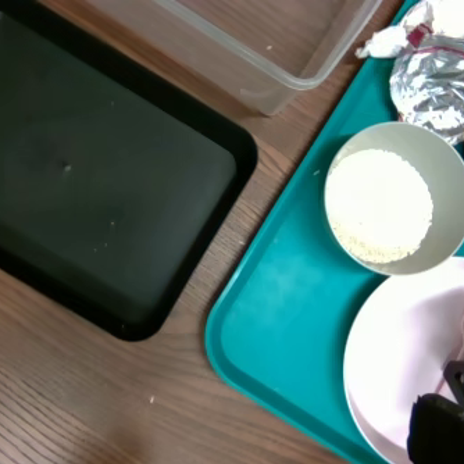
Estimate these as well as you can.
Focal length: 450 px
Prompt: how far sideways is the bowl at column 404, row 139 from the tool tip
No need to be exact. Answer in a sentence.
Response: Laterally, the bowl at column 404, row 139 lies away from the gripper tips by 17 centimeters right.

Prompt: please estimate depth for the bowl at column 404, row 139
No need to be exact. Answer in a sentence.
Response: In this image, the depth of the bowl at column 404, row 139 is roughly 36 centimeters.

Prompt: How far does the black tray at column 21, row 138 sit to either side of the jaws? No need to be exact. Answer in a sentence.
Response: Taken left-right from the claw, the black tray is located 14 centimeters left.

Prompt: How far ahead of the fingertips is the black tray, measured along the gripper's pointing direction? No need to be exact. Answer in a sentence.
Response: The fingertips would draw even with the black tray after a forward move of 30 centimeters.

